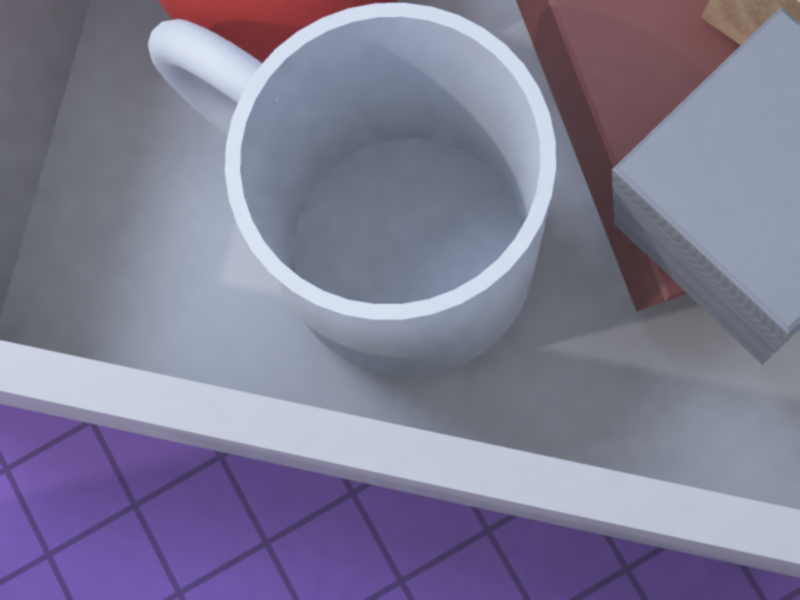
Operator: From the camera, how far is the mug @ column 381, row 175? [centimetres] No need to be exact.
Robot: 31
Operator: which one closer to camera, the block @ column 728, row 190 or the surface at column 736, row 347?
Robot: block @ column 728, row 190
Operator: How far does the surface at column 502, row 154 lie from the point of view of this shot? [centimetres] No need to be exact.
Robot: 29
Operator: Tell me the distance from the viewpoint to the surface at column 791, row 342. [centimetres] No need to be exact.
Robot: 30
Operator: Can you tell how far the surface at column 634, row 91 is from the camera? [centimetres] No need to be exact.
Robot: 27
